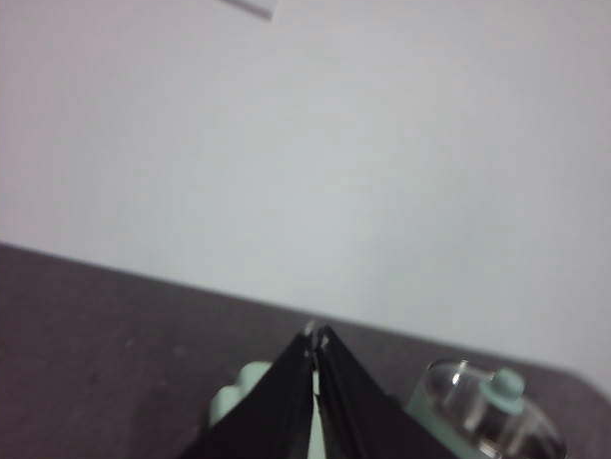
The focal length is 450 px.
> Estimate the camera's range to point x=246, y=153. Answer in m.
0.752 m
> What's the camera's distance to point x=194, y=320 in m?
0.710 m
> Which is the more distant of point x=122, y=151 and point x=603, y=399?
point x=603, y=399
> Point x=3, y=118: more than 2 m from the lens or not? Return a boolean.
false
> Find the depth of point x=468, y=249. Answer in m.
0.912 m
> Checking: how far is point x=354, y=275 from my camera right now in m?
0.876 m
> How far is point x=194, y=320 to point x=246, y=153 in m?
0.281 m
